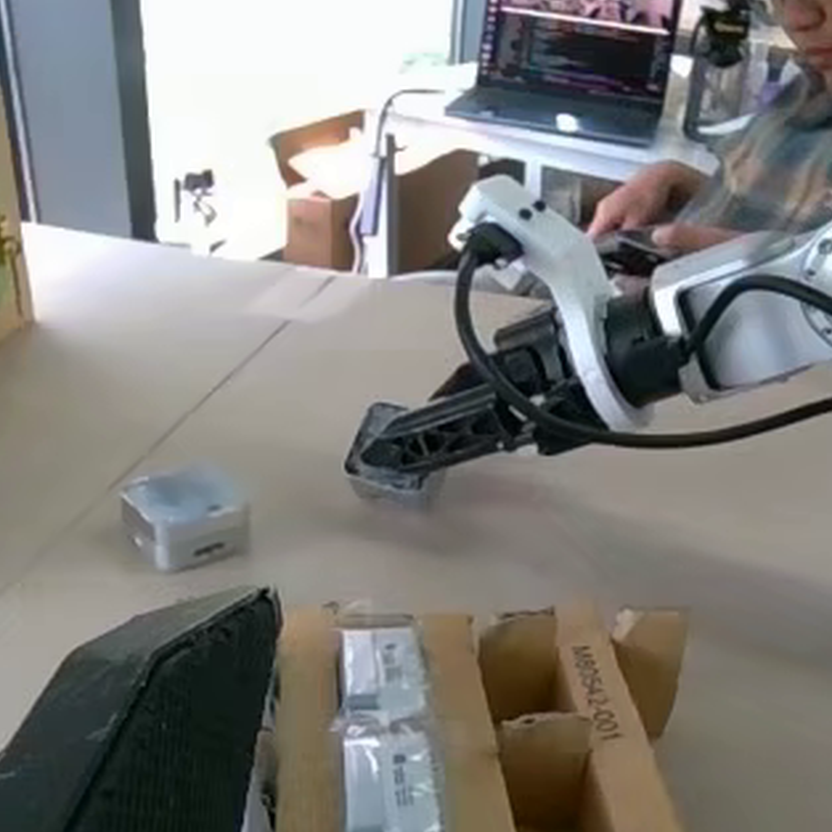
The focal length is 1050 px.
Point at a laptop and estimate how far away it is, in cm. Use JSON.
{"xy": [578, 30], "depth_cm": 144.7}
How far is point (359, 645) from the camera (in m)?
0.301
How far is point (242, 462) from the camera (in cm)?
47.7
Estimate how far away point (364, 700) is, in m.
0.281
